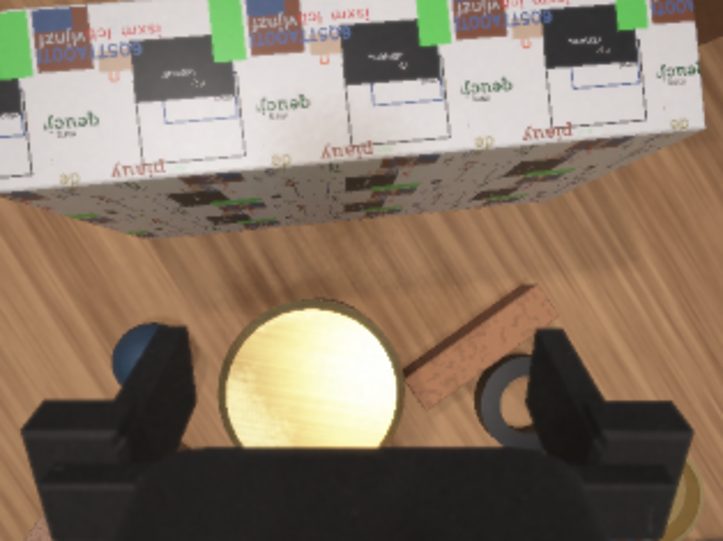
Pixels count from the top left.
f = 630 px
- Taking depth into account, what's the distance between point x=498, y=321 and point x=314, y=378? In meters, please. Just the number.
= 0.122
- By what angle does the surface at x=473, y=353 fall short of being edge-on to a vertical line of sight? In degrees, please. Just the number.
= 90
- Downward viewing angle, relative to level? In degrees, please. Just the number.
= 87
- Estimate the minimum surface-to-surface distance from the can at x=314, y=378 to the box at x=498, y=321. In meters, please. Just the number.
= 0.007
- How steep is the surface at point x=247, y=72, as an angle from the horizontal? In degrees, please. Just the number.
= 0
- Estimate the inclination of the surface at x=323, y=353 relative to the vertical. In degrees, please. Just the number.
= 90
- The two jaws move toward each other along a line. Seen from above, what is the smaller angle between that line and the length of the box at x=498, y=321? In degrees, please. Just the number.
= 36
